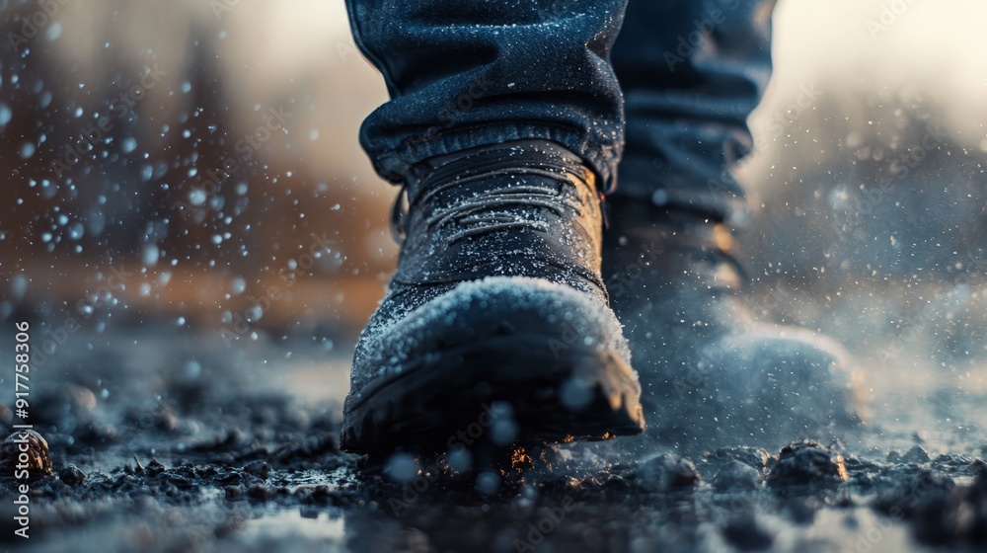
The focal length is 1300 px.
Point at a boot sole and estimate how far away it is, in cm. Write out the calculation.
Pixel: (494, 385)
Edges: (343, 418), (637, 385)
Apparent size = sqrt((637 - 343)^2 + (418 - 385)^2) = 296 px
True size: about 11.5 cm
Distance from the camera = focal length * true size / apparent size = 1300 * 11.5 / 296 = 50.5 cm
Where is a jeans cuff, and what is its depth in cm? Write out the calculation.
Pixel: (491, 137)
Edges: (366, 149), (619, 149)
Apparent size = 619 - 366 = 253 px
True size: about 12.2 cm
Distance from the camera = focal length * true size / apparent size = 1300 * 12.2 / 253 = 62.7 cm
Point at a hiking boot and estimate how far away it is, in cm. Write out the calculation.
Pixel: (493, 313)
Edges: (457, 443), (543, 141)
Apparent size = sqrt((543 - 457)^2 + (443 - 141)^2) = 314 px
True size: about 12.6 cm
Distance from the camera = focal length * true size / apparent size = 1300 * 12.6 / 314 = 52.2 cm
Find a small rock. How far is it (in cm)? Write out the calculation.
Pixel: (807, 465)
Edges: (772, 467), (845, 464)
Apparent size = sqrt((845 - 772)^2 + (467 - 464)^2) = 73 px
True size: about 3.0 cm
Distance from the camera = focal length * true size / apparent size = 1300 * 3.0 / 73 = 53.4 cm
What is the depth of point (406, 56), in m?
0.645
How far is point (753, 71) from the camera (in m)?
0.817
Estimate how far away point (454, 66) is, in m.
0.635
